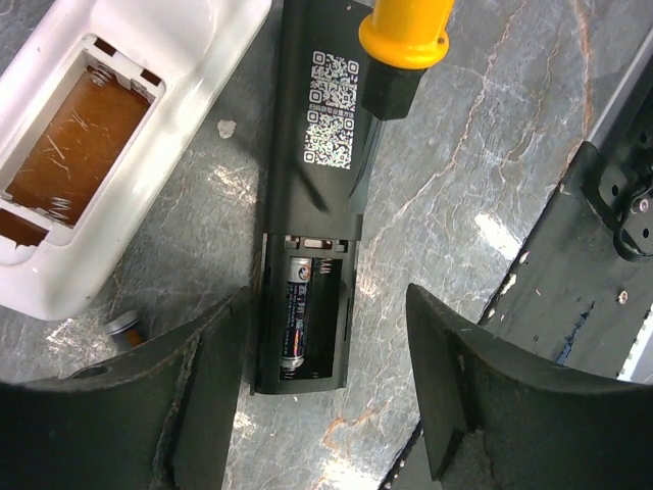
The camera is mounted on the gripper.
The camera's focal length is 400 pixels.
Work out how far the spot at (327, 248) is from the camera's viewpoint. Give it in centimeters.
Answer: Estimated at 15.3 cm.
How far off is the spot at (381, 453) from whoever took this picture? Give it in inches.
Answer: It's 7.2 in away.
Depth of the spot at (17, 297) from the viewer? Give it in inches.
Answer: It's about 4.2 in away.
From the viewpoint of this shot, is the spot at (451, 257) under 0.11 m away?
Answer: no
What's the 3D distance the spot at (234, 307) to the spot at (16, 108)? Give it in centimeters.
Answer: It comes to 8.1 cm.
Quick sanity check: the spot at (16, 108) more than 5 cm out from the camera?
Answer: yes
